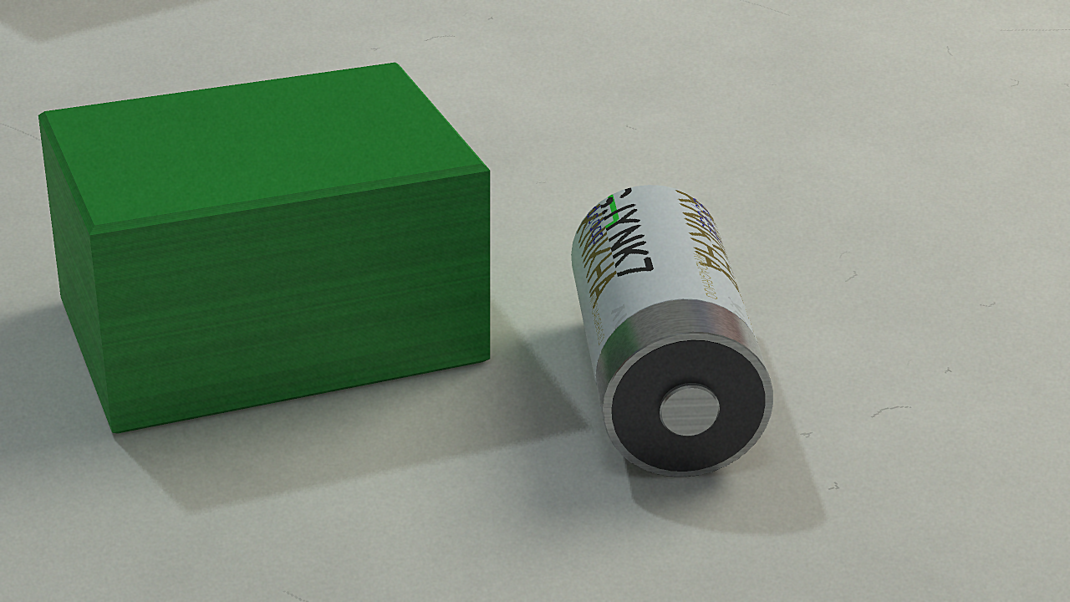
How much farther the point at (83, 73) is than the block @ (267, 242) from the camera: 5.3 in.
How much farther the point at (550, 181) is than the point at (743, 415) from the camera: 3.7 in.
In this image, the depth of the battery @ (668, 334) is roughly 11.4 in.
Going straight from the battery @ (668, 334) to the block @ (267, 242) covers 2.5 in.
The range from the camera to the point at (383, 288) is 12.4 in.
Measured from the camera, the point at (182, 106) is 13.0 in away.
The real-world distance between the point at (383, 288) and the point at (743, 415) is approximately 2.4 in.
